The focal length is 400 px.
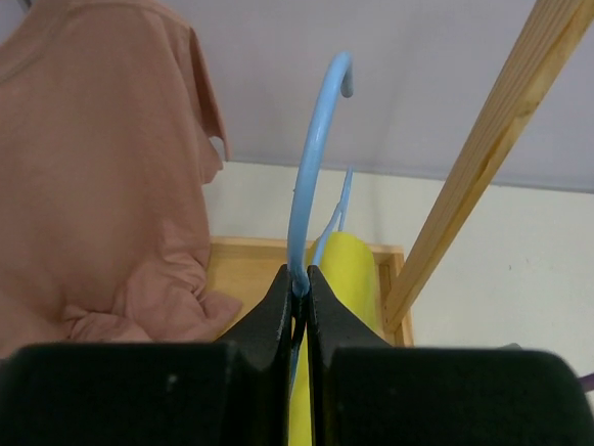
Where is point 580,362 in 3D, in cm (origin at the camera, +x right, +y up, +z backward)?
(47.0, -23.2, -64.4)

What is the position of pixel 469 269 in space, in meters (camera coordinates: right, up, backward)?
(0.322, -0.087, -0.735)

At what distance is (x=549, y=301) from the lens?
70.5cm

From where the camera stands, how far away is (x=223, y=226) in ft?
2.518

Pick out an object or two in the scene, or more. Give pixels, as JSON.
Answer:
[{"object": "light-blue hanger", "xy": [316, 152]}, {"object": "trousers", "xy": [344, 275]}]

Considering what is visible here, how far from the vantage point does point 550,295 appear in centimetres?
71.2

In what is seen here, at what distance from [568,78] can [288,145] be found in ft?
1.675

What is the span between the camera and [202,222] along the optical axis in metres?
0.600

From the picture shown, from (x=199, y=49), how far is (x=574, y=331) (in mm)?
736

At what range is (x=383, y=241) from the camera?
30.07 inches

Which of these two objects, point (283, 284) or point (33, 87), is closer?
point (283, 284)

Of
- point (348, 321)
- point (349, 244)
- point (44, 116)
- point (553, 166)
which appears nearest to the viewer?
point (348, 321)

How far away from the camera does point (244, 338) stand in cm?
8.2

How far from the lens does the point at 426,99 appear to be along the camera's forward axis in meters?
0.712

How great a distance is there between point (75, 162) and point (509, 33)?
0.628m

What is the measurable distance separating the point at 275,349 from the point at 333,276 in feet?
0.745

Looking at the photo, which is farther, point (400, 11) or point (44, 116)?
point (400, 11)

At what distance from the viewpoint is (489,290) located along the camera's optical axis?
28.03 inches
